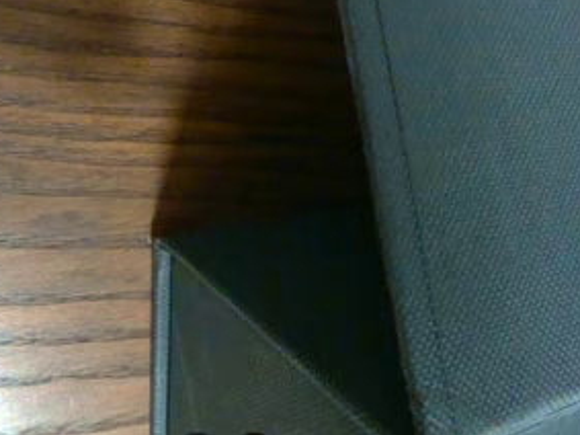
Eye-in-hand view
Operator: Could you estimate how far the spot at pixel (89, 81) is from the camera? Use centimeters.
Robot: about 12.4 centimeters
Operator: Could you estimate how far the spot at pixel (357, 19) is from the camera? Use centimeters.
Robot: about 8.2 centimeters
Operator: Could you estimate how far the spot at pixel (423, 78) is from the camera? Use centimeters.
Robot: about 8.6 centimeters
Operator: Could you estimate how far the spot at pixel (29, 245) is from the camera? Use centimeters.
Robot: about 12.8 centimeters
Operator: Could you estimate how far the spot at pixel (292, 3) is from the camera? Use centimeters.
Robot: about 14.4 centimeters
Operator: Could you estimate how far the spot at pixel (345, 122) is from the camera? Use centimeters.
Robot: about 16.3 centimeters
